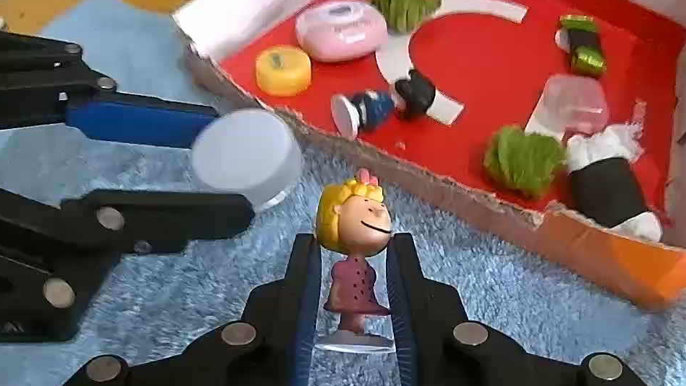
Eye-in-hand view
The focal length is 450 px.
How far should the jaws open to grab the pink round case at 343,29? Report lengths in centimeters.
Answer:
about 5.6 centimeters
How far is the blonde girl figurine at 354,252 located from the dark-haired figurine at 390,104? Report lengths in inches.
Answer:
about 5.1 inches
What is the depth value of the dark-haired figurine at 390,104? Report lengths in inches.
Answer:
about 9.3 inches
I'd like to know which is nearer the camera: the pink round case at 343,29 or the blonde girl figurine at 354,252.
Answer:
the blonde girl figurine
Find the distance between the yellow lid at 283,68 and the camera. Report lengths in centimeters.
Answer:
about 25.6 centimeters
